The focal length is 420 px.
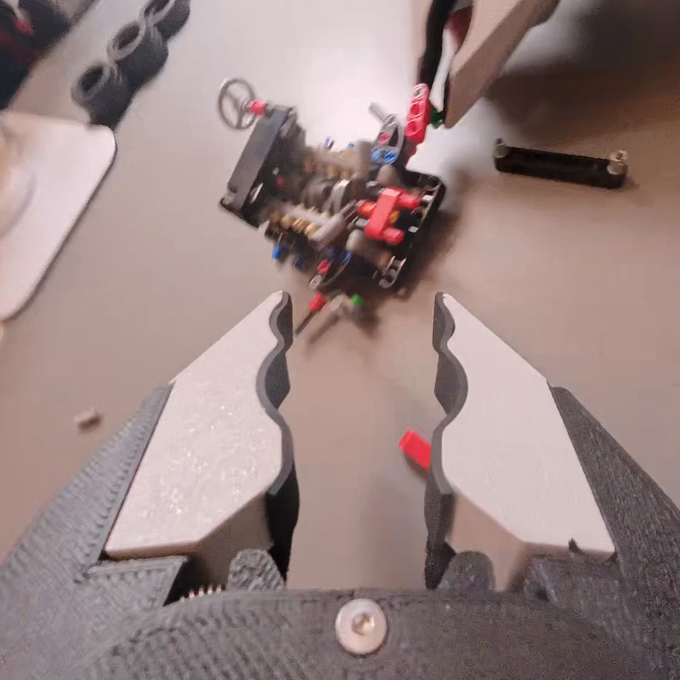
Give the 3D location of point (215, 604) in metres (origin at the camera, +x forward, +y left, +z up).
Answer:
(0.053, 0.015, -0.032)

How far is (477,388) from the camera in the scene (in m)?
0.091

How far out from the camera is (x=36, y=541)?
2.59 inches

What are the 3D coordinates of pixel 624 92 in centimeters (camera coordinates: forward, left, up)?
(18.1, -12.9, 11.1)

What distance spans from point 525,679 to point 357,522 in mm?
137

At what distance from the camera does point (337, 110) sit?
254mm

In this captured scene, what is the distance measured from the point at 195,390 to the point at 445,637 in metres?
0.067

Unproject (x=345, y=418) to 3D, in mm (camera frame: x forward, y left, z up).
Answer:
(192, -4, -35)

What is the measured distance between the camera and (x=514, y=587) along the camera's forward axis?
2.54 inches

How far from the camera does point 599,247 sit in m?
0.167

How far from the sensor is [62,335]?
29.4cm

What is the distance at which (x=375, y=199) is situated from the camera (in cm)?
18.9

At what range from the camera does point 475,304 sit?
0.183 metres

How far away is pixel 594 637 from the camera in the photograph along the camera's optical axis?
4.8 cm
